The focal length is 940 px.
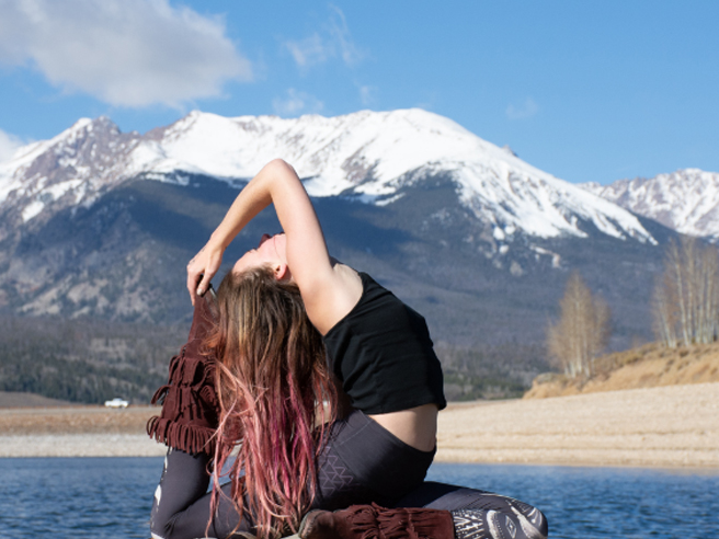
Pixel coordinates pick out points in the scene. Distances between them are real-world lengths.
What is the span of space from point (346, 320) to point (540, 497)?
1990cm

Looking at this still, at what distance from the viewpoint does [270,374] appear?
438 centimetres

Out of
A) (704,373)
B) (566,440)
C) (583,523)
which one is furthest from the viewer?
(704,373)

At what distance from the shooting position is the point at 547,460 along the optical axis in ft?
129

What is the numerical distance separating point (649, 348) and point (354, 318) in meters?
75.9

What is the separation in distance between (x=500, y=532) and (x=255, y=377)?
144cm

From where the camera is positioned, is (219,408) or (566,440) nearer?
(219,408)

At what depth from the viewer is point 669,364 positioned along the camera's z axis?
2397 inches

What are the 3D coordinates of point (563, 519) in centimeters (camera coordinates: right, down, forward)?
(384, 471, 1761)

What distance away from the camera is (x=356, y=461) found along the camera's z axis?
444cm

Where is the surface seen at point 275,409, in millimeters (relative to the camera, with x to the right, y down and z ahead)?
(-392, 653, 4387)

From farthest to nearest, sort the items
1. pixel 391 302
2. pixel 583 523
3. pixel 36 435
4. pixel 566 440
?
pixel 36 435 > pixel 566 440 > pixel 583 523 > pixel 391 302

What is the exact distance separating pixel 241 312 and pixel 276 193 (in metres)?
0.59

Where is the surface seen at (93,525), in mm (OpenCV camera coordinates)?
(-5284, 5088, 18648)

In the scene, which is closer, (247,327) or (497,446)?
(247,327)

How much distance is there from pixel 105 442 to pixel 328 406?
6401 cm

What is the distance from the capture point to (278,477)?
4474 millimetres

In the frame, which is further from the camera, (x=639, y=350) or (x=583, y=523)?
(x=639, y=350)

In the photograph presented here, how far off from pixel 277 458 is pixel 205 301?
87 cm

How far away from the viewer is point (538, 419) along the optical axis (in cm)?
5164

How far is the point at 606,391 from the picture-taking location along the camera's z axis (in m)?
59.0

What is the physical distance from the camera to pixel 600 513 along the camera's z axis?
727 inches

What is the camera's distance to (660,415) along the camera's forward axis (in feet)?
143
